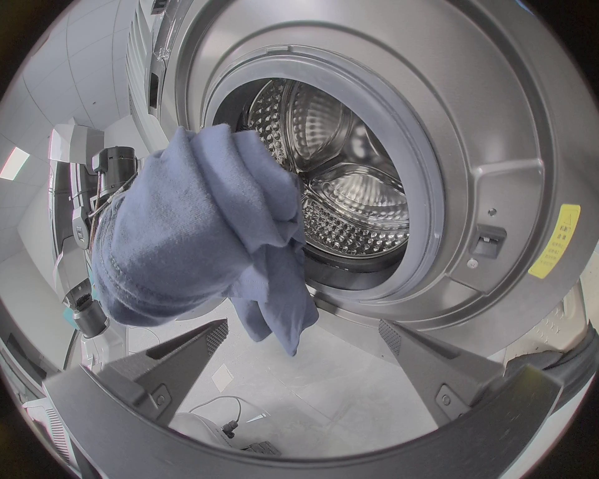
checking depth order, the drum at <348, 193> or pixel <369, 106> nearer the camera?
Pixel <369, 106>.
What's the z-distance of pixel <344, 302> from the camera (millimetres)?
251 mm.
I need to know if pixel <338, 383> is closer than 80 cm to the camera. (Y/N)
Y.
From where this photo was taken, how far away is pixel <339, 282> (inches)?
10.1 in.
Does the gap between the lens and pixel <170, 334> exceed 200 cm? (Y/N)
N.
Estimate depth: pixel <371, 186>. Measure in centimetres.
39.5 cm.
